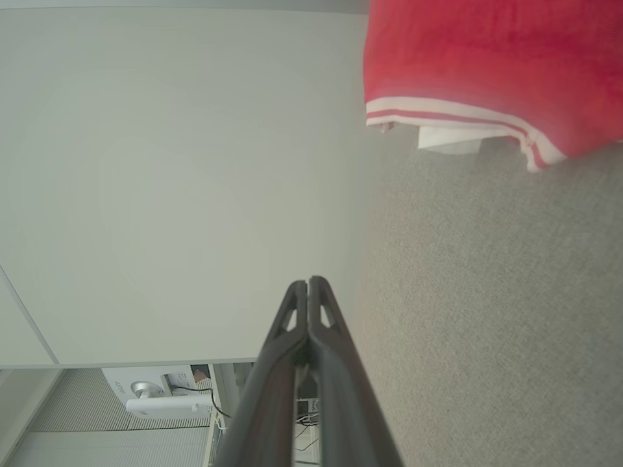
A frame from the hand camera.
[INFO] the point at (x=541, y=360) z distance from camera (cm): 14.9
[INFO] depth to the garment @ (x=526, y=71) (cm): 12.7
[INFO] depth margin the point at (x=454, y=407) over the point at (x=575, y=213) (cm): 8.6
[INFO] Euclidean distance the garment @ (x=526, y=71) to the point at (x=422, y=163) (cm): 13.6
